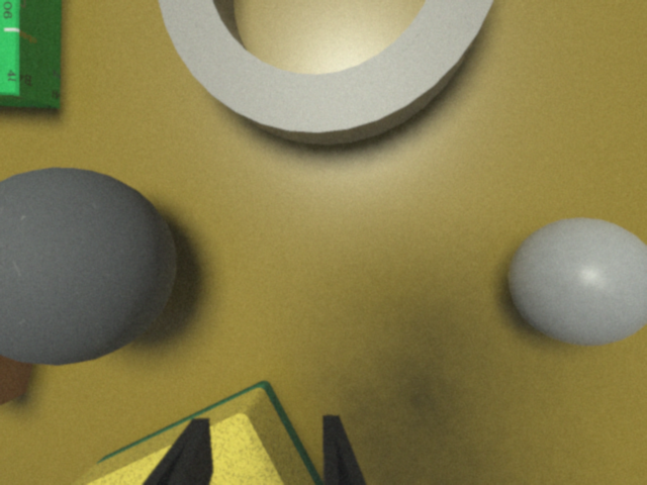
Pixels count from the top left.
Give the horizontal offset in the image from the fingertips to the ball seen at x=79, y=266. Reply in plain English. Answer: The lateral offset of the ball seen at x=79, y=266 from the gripper fingertips is 2.2 inches to the left.
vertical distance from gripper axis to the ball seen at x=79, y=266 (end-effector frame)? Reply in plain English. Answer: Seen from the wrist camera, the ball seen at x=79, y=266 sits off the gripper axis vertically, at 1.0 inches up.
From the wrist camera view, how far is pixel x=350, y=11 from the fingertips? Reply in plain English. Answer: Measured from the fingertips, pixel x=350, y=11 is 5.7 inches away.
